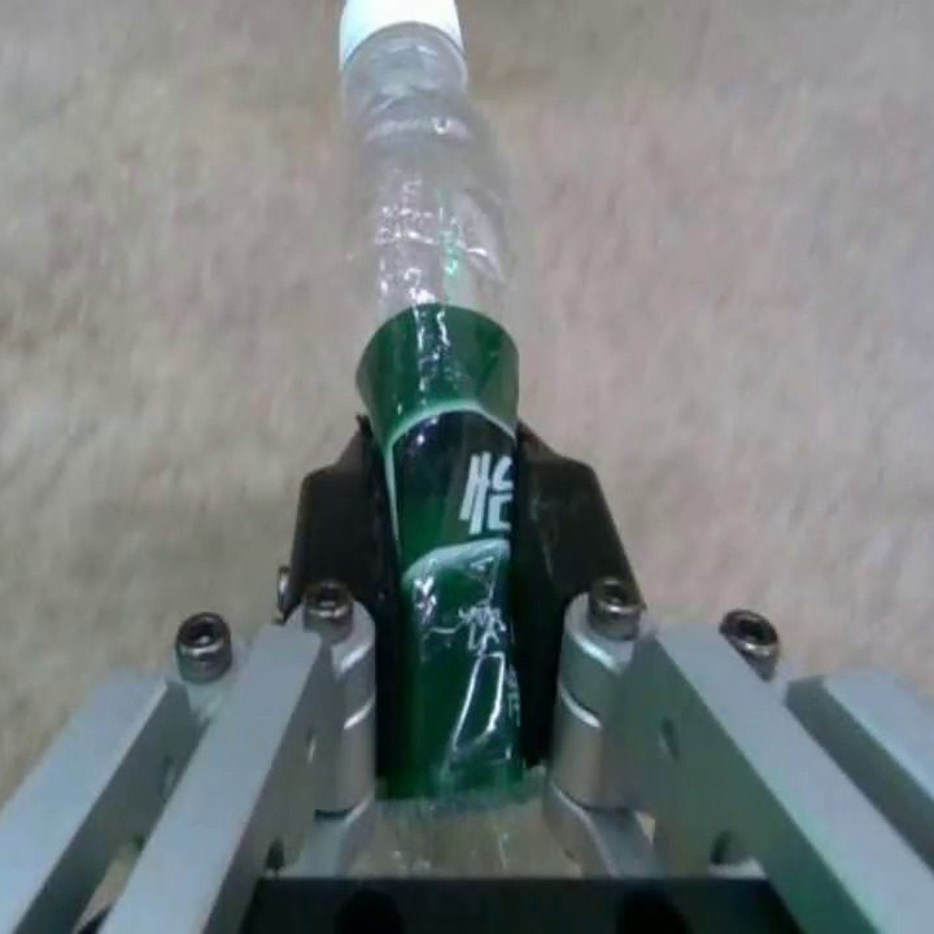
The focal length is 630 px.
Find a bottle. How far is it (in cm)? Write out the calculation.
Pixel: (437, 371)
Edge pixels: (365, 402), (516, 394)
Apparent span = sqrt((516 - 365)**2 + (402 - 394)**2) = 151 px
Physical span ~ 2.8 cm
Distance = focal length * physical span / apparent span = 630 * 2.8 / 151 = 11.7 cm
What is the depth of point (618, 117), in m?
0.273
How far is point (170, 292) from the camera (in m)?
0.215
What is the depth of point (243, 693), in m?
0.071
